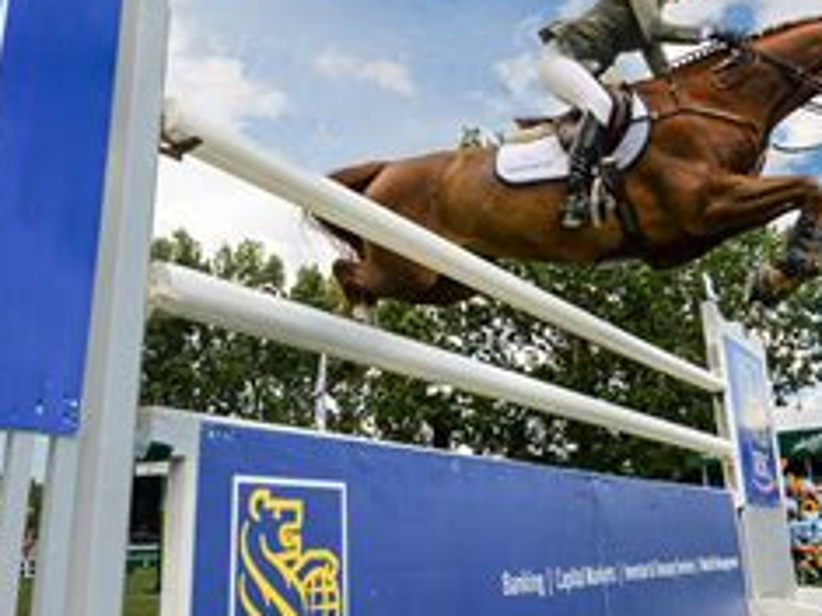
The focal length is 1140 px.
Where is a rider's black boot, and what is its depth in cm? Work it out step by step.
Position in the image: (582, 173)
Edge pixels: (571, 229), (589, 113)
Size in the image = √((589 - 571)² + (229 - 113)²) = 117 px
True size ≈ 44.2 cm
Depth = focal length · true size / size in the image = 1140 · 44.2 / 117 = 430.7 cm
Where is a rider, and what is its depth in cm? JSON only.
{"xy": [610, 43], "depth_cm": 472.0}
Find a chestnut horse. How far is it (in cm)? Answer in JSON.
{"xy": [676, 159], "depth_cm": 439.3}
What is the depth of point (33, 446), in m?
2.273
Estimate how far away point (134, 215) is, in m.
2.485
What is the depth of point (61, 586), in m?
2.285
